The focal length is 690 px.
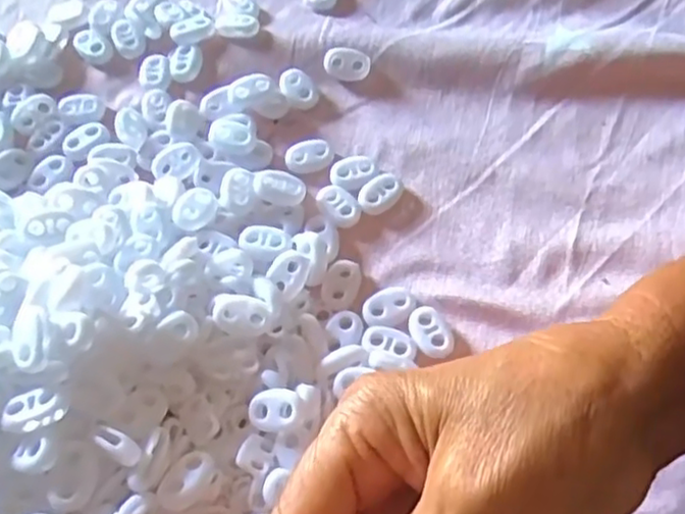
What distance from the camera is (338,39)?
1.144 ft

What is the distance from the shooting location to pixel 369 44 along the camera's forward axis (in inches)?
13.64

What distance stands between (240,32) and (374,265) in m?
0.144

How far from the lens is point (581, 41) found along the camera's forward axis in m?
0.333

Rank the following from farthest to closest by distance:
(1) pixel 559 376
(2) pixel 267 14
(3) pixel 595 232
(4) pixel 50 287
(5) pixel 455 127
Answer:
(2) pixel 267 14 > (5) pixel 455 127 > (3) pixel 595 232 > (4) pixel 50 287 > (1) pixel 559 376

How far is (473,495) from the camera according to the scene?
7.04 inches

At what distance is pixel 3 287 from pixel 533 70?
25.1cm

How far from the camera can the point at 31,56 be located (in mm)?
350

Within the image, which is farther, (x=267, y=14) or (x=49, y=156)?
(x=267, y=14)

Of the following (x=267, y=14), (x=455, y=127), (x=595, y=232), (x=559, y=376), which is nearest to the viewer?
(x=559, y=376)

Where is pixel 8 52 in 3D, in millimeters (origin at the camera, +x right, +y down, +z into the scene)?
(-164, -101, 352)

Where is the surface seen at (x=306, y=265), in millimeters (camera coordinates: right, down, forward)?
(-15, 4, 288)

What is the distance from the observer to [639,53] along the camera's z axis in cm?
32.7

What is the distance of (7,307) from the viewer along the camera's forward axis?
0.853 feet

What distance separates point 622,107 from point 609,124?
0.013 m

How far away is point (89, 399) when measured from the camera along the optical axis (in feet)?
0.813

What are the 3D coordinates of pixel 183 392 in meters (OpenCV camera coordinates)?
(-0.059, 0.050, 0.261)

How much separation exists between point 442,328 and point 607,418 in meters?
0.102

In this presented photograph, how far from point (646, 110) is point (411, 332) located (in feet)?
0.533

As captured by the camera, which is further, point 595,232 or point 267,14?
point 267,14

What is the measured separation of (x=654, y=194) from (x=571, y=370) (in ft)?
0.496

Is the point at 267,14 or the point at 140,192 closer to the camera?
the point at 140,192

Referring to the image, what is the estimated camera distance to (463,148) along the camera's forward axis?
324 millimetres
